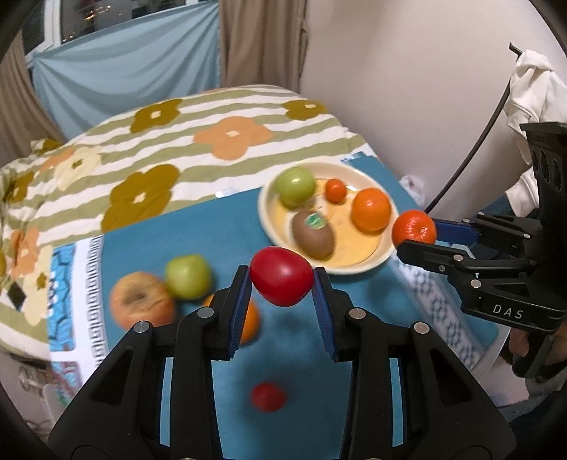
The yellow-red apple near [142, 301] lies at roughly 0.163 meters from the camera.
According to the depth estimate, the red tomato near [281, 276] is 0.113 meters from the camera.
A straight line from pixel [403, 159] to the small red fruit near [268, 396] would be 0.967 meters long.
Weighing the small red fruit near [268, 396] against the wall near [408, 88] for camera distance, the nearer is the small red fruit.
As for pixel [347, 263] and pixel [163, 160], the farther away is pixel [163, 160].
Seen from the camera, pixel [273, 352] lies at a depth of 0.199 meters.
